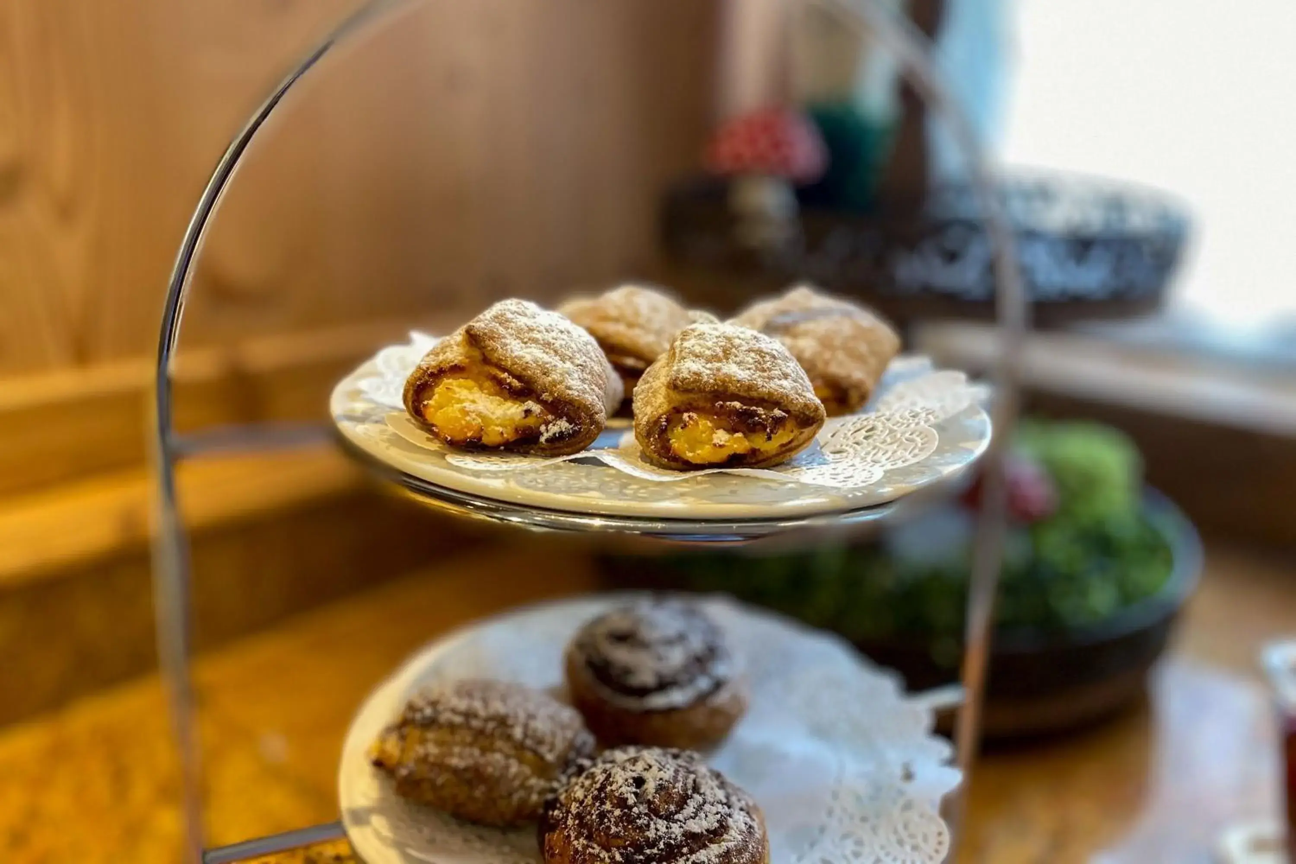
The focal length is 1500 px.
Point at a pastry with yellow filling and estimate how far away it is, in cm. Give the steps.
Pixel: (513, 384)
Opposite edges: (405, 389), (620, 381)
Span in pixels = sqrt((620 - 405)**2 + (389 - 381)**2) = 215 px
Actual span ~ 6.0 cm
Depth = focal length * actual span / span in pixels = 1500 * 6.0 / 215 = 41.9 cm
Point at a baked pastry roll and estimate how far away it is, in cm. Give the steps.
Pixel: (484, 749)
Opposite edges: (370, 751), (592, 749)
Span in pixels = sqrt((592 - 370)**2 + (751 - 749)**2) = 222 px
Actual span ~ 7.0 cm
Depth = focal length * actual span / span in pixels = 1500 * 7.0 / 222 = 47.3 cm
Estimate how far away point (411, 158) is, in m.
0.827
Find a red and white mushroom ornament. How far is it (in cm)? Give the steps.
Pixel: (767, 170)
Opposite edges: (758, 246), (774, 108)
Span in pixels = sqrt((774 - 758)**2 + (246 - 108)**2) = 139 px
Actual span ~ 7.7 cm
Depth = focal length * actual span / span in pixels = 1500 * 7.7 / 139 = 83.1 cm
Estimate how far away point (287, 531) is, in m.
0.803
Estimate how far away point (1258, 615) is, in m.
0.858
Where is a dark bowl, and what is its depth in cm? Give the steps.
Pixel: (1034, 655)
Opposite edges: (604, 573), (1164, 645)
Span in pixels = sqrt((1164 - 604)**2 + (645 - 573)**2) = 565 px
Actual span ~ 26.4 cm
Depth = focal length * actual span / span in pixels = 1500 * 26.4 / 565 = 70.1 cm
